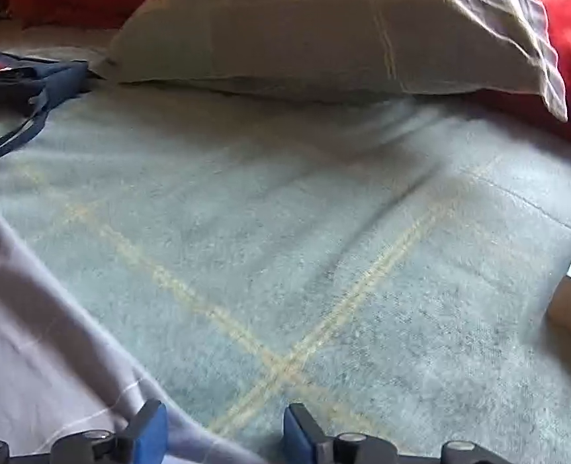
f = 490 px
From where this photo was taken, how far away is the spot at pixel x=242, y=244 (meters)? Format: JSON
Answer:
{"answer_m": 0.242}
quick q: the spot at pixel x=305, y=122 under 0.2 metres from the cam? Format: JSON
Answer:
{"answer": false}
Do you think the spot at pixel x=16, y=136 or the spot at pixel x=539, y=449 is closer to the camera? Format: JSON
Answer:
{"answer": "spot at pixel x=539, y=449"}
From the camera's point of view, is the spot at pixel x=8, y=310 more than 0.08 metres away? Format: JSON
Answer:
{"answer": true}
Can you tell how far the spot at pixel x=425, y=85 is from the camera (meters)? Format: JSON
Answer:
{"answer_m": 0.353}
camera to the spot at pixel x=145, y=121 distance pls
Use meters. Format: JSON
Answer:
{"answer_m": 0.373}
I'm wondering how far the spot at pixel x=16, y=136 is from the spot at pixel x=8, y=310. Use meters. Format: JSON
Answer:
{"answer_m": 0.195}
